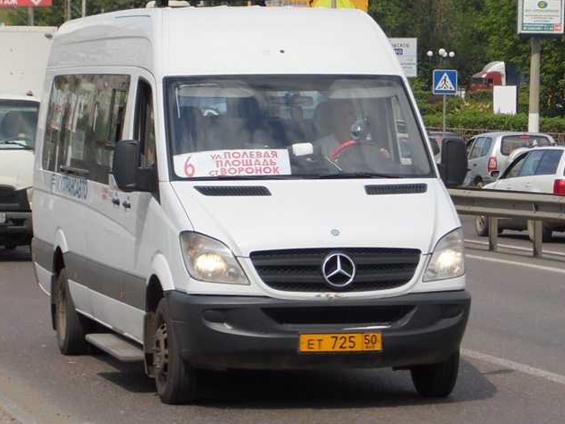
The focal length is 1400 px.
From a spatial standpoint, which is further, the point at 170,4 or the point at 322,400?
the point at 170,4

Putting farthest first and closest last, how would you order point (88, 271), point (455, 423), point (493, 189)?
point (493, 189) > point (88, 271) > point (455, 423)

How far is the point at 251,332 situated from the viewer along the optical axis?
7.53m

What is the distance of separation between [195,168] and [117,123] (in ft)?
3.73

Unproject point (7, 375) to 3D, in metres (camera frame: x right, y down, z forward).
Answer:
(-1.81, 1.08, 9.27)

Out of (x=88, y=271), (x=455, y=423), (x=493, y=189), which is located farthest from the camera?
(x=493, y=189)

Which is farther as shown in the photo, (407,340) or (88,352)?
(88,352)

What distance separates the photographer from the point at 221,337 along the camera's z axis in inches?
297

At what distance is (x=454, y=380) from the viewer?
8168 mm

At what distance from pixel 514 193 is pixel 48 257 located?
9.80 m

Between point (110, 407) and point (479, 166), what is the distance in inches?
957

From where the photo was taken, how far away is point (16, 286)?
1506cm

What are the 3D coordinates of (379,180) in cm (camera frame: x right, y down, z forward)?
(56, -18, 812)

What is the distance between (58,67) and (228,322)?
407 cm

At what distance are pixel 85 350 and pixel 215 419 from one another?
2692mm

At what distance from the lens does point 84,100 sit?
32.8ft

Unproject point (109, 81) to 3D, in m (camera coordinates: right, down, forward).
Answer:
(-1.16, -0.88, 9.41)

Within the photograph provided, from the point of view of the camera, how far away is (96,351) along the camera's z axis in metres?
10.3

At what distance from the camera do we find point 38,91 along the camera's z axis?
1880 cm

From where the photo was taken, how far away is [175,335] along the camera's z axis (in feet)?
25.3

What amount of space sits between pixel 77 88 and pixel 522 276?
704cm

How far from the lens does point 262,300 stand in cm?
751

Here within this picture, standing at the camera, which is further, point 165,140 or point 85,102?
point 85,102
